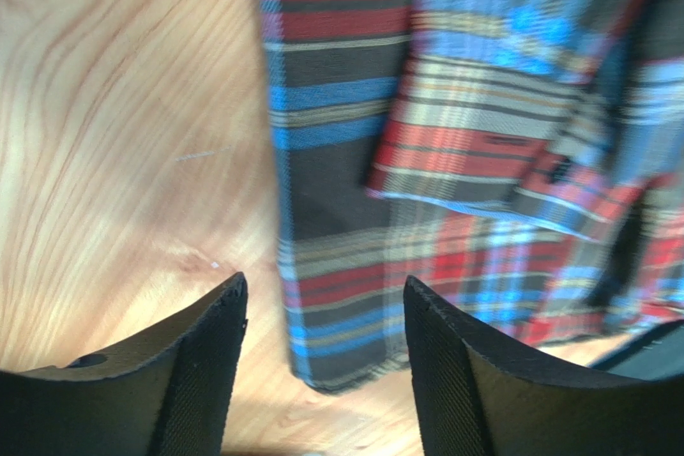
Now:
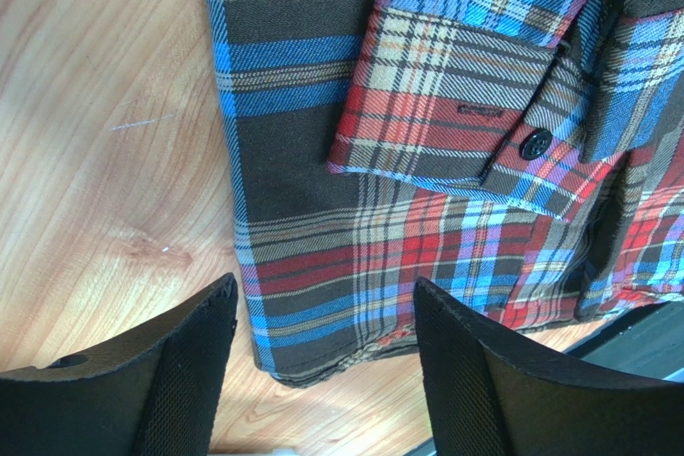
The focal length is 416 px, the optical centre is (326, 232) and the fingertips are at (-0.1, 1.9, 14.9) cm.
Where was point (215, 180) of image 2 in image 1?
[264, 204]
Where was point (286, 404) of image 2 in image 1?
[317, 411]
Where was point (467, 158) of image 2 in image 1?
[495, 183]
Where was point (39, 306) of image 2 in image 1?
[100, 316]
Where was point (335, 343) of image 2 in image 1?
[366, 353]
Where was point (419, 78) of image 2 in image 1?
[450, 113]
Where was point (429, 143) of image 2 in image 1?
[459, 170]
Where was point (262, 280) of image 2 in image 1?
[302, 294]
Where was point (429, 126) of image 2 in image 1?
[459, 155]
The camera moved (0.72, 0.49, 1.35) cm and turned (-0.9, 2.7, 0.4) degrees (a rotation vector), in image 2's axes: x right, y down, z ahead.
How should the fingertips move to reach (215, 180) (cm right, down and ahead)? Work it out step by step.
Same point in image 1: (264, 204)
Lens distortion: small
With the camera's turn undone = (264, 204) rotated by (0.9, -2.7, -0.4) degrees = (243, 198)
Disparity in x = 243 − 215 = 28 px
Pixels from centre = 243 − 326 = -83 px
Depth = (focal length × move right − pixels from centre × move ahead) / disparity = (416 × 0.72 − (-83) × 1.35) / 28 = (299.52 − (-112.05)) / 28 = 411.57 / 28 = 14.7 cm
Right of the camera = (x − centre x) × depth / focal length = (215 − 326) × 14.7 / 416 = -3.9 cm
Down from the camera = (y − centre y) × depth / focal length = (180 − 232) × 14.7 / 416 = -1.8 cm
From the fingertips = (right, down, depth) − fingertips = (-3.9, -1.8, 14.7) − (-0.1, 1.9, 14.9) = (-3.8, -3.7, -0.2) cm
Between the fingers? no
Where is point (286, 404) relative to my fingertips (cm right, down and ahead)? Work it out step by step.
Same point in image 1: (317, 411)
Lens distortion: small
With the camera's turn undone = (317, 411) rotated by (0.9, -2.7, -0.4) degrees = (299, 404)
Disparity in x = 299 − 286 = 13 px
Pixels from centre = 299 − 326 = -27 px
Depth = (focal length × move right − pixels from centre × move ahead) / disparity = (416 × 0.72 − (-27) × 1.35) / 13 = (299.52 − (-36.45)) / 13 = 335.97 / 13 = 25.8 cm
Right of the camera = (x − centre x) × depth / focal length = (286 − 326) × 25.8 / 416 = -2.5 cm
Down from the camera = (y − centre y) × depth / focal length = (404 − 232) × 25.8 / 416 = 10.7 cm
From the fingertips = (right, down, depth) − fingertips = (-2.5, 10.7, 25.8) − (-0.1, 1.9, 14.9) = (-2.4, 8.8, 10.9) cm
Between the fingers? no
